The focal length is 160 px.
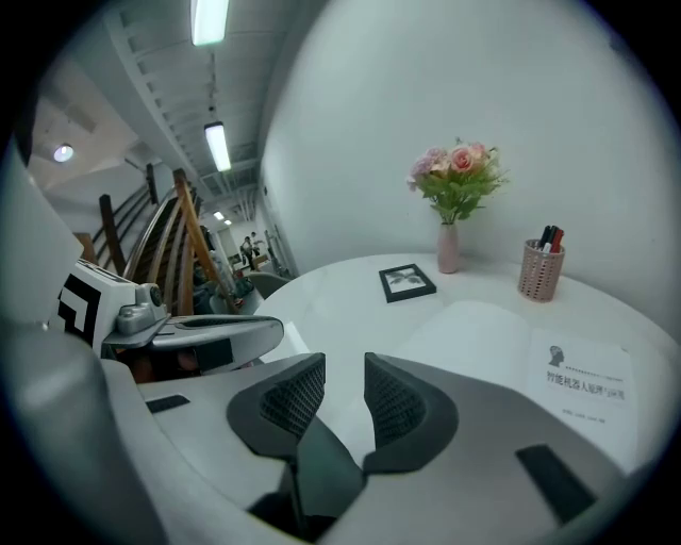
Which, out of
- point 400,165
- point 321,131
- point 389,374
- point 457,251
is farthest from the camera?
point 321,131

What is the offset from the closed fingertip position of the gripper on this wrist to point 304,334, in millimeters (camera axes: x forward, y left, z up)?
(227, 76, -74)

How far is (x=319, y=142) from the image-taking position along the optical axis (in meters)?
0.804

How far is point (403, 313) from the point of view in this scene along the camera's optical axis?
309 millimetres

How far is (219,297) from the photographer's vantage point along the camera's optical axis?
5.332 ft

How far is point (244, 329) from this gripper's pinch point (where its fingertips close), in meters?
0.070

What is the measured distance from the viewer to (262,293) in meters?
1.041

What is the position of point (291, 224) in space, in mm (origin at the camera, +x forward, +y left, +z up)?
(1961, 668, 671)

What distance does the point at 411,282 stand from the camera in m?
0.382

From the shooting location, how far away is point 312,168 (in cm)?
99.7

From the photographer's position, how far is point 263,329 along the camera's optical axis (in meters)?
0.122

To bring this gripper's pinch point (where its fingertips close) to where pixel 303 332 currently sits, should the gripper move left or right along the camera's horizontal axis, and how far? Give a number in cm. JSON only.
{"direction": "left", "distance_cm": 8.0}

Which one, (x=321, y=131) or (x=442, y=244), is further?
(x=321, y=131)

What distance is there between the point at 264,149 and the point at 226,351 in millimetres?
2804

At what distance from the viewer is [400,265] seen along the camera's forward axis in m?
0.517

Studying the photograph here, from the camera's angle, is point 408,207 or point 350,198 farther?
point 350,198

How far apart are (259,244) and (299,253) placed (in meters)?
2.212

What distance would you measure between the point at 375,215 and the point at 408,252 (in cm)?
23.3

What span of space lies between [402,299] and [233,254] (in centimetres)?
449.6

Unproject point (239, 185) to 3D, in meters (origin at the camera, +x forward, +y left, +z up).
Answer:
(3.090, 2.400, 2.111)

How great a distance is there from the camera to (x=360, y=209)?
2.545 feet

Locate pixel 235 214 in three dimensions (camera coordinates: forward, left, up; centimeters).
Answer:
(355.1, 275.8, 159.2)

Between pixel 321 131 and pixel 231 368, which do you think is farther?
pixel 321 131

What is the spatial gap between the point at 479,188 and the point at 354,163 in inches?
23.47

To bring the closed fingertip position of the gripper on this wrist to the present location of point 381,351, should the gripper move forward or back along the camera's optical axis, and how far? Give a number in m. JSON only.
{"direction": "forward", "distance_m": 0.137}

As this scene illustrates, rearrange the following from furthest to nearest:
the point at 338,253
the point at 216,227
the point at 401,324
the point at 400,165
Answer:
1. the point at 216,227
2. the point at 338,253
3. the point at 400,165
4. the point at 401,324

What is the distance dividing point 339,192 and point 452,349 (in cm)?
89.6
